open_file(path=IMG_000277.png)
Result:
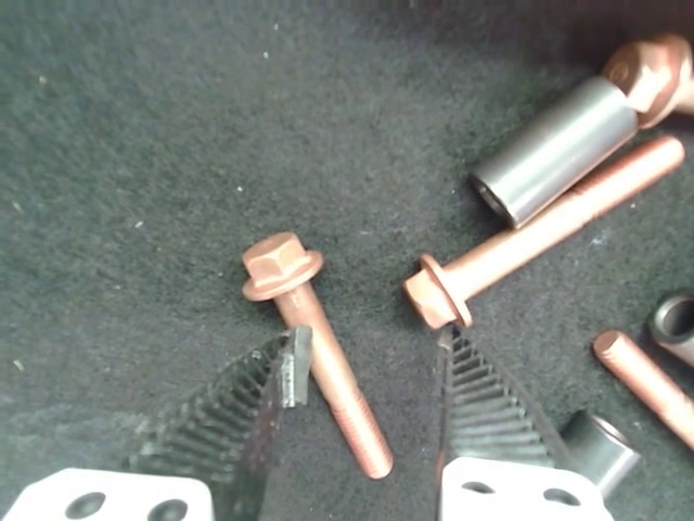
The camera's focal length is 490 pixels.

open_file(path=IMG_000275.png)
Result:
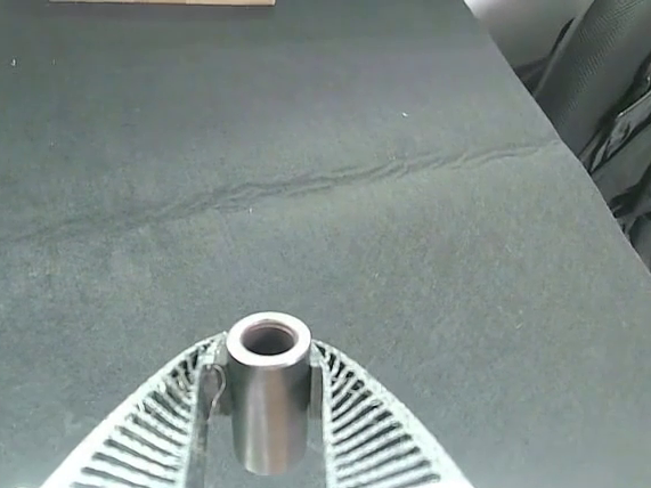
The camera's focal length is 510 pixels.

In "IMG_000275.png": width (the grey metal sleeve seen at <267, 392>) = 19 millimeters
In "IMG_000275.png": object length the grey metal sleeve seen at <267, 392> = 43 millimeters
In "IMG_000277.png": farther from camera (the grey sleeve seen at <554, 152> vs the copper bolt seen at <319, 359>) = the copper bolt
